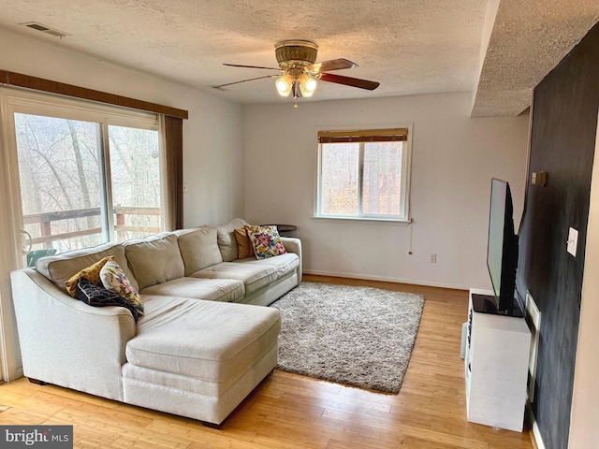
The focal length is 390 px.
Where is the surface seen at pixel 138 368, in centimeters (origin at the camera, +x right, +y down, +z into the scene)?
(-94, 84, 230)

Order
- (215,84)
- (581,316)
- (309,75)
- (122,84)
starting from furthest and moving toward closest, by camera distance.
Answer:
(215,84), (122,84), (309,75), (581,316)

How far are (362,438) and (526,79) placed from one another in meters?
2.55

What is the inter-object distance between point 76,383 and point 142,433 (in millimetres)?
658

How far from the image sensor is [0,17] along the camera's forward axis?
96.0 inches

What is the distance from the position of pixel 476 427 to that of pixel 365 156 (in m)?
3.55

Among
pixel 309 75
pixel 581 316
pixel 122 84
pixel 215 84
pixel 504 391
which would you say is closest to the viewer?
pixel 581 316

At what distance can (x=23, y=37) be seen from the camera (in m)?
2.76

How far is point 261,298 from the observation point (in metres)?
4.02

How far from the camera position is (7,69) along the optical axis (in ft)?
8.77

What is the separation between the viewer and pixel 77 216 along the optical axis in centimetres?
331

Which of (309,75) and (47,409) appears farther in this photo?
(309,75)

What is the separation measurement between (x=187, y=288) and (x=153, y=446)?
4.47 feet

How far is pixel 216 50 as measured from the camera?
3078 millimetres

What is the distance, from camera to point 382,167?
5.09 metres

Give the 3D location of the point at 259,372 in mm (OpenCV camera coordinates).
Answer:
(-260, 971, 2574)

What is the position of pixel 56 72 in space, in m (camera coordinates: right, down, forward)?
(-1.86, -1.17, 3.01)

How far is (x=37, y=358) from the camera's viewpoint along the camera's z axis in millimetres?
2594

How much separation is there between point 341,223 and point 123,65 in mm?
3148

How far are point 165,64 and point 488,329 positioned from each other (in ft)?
10.9

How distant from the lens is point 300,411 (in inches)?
94.4

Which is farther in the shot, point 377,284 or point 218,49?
point 377,284

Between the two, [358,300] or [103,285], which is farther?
[358,300]
